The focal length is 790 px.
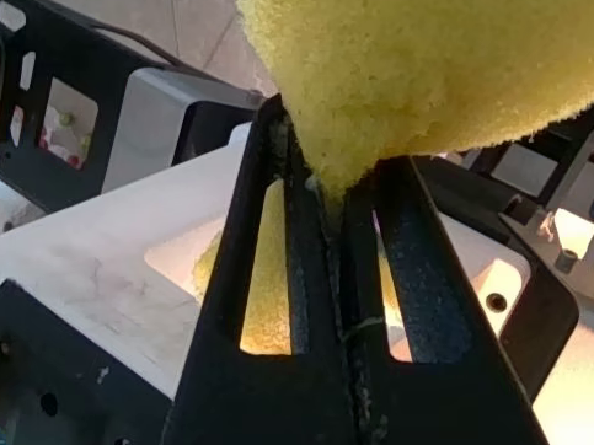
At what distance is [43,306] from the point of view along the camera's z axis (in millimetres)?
281

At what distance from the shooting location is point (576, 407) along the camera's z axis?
43.5 cm

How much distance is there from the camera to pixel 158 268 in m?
0.326

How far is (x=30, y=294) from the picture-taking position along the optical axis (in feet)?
0.930

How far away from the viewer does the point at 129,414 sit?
0.263 metres

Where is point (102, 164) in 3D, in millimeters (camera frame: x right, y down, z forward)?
(-139, -42, 558)

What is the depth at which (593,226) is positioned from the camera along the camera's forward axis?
1.179m

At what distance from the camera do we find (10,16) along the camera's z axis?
57.5 centimetres

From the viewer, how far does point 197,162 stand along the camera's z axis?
0.417 metres

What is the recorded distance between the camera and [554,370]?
17.20 inches

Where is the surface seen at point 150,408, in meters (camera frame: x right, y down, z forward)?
(-0.049, 0.061, 0.264)

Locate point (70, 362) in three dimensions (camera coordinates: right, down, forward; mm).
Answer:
(-78, 47, 272)
